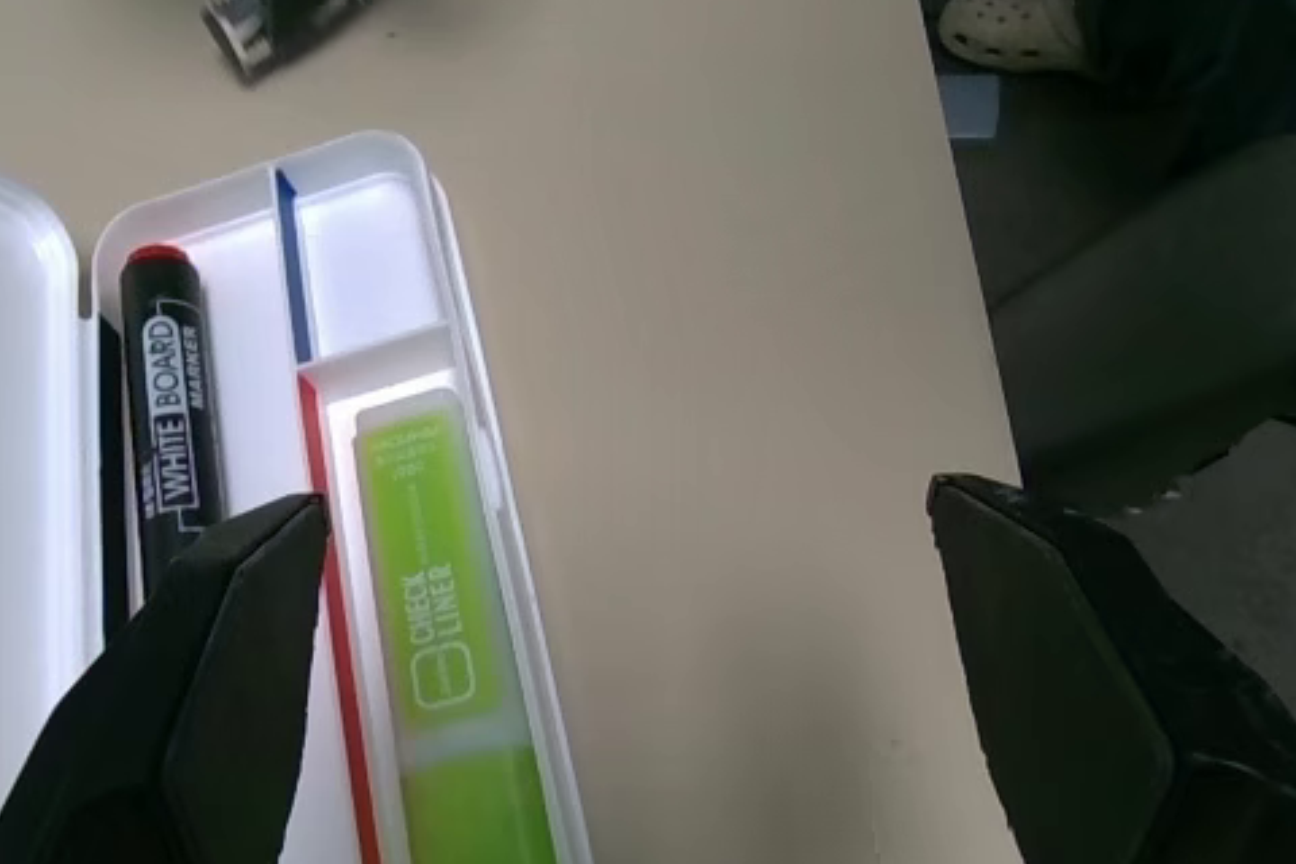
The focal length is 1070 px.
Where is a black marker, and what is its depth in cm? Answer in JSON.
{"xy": [171, 436], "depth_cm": 23.1}
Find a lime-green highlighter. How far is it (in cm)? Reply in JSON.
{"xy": [449, 679], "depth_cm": 20.2}
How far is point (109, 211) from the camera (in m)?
0.285
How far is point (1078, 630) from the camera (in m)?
0.082
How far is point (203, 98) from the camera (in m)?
0.298
